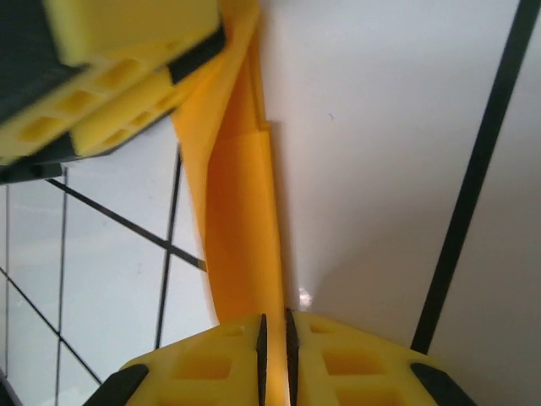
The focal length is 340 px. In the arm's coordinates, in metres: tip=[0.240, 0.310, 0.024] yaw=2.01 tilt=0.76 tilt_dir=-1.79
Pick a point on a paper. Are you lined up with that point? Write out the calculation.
Paper: at (241, 221)
Where the gripper would land if it went straight down: (302, 316)
Gap right in the picture ≈ -0.019 m
Gap up in the picture ≈ 0.029 m
Picture right, in the arm's axes = (cos(yaw), sin(yaw)) = (cos(2.01), sin(2.01)) = (-0.425, 0.905)
Picture up, in the arm's axes = (-sin(yaw), cos(yaw)) = (-0.905, -0.425)
Move = gap right * picture right + gap up * picture up = -0.019 * (-0.425, 0.905) + 0.029 * (-0.905, -0.425) = (-0.018, -0.030) m
Target = tip + move = (0.240, 0.310) + (-0.018, -0.030) = (0.222, 0.280) m
Distance to move = sqrt((-0.018)^2 + (-0.030)^2) = 0.035 m
Lined up (within 0.02 m)? 0.035 >= 0.02, so no
